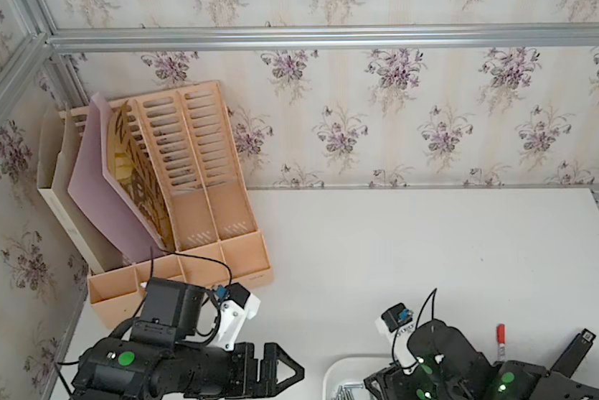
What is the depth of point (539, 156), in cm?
122.3
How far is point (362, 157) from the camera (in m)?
1.21
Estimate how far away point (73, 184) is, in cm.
83.2
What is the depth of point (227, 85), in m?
1.08
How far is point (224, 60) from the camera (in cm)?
104.1
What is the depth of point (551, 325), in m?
1.00
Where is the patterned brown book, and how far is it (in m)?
(132, 168), 0.994 m
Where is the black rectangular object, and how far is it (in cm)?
(574, 352), 97.5 cm
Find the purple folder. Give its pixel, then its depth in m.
(105, 208), 0.849 m
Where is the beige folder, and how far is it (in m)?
(57, 161), 0.842 m
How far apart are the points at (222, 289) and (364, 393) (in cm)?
35.6
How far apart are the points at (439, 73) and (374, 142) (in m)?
0.21
